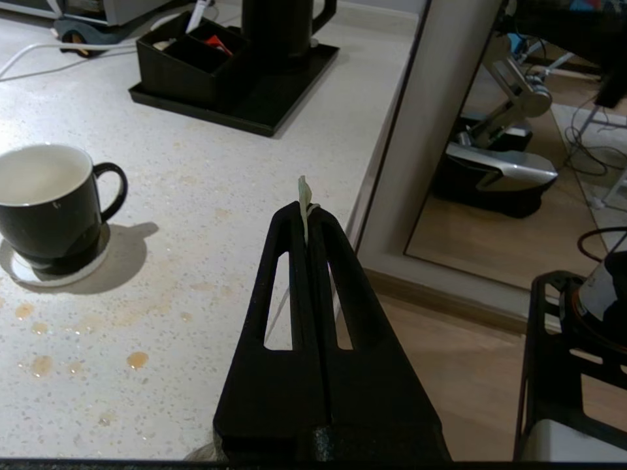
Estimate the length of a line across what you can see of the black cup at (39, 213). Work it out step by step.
Real size ≈ 10.6 cm
Edges: (22, 256), (67, 146)
Size in pixels = √((67 - 22)² + (256 - 146)²) = 119 px
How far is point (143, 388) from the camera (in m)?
0.328
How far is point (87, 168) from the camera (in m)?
0.370
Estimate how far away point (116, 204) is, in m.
0.422
